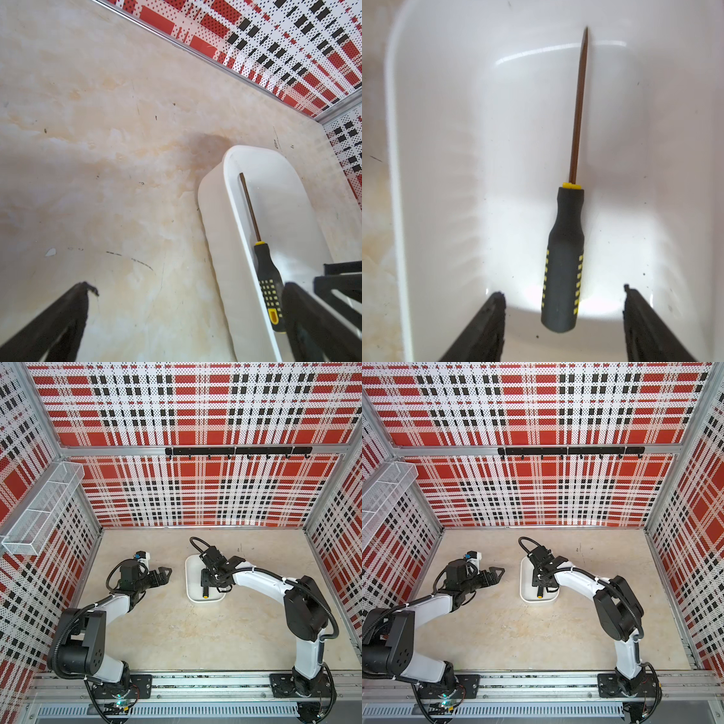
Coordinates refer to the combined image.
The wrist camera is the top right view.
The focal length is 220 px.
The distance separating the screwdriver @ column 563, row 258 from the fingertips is 45 mm.
